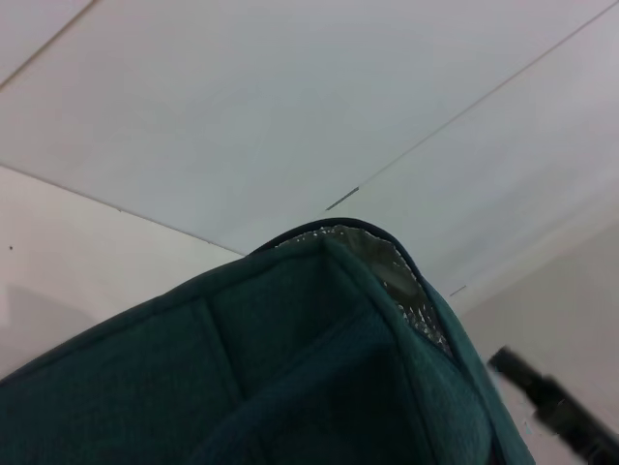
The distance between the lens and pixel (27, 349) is 0.31 m.
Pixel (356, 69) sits 0.46 m from the camera.
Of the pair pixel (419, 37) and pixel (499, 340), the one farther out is pixel (499, 340).
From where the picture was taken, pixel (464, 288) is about 1.27 m away.
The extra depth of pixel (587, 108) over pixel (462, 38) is 0.24 m.
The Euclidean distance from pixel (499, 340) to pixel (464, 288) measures 0.30 m.
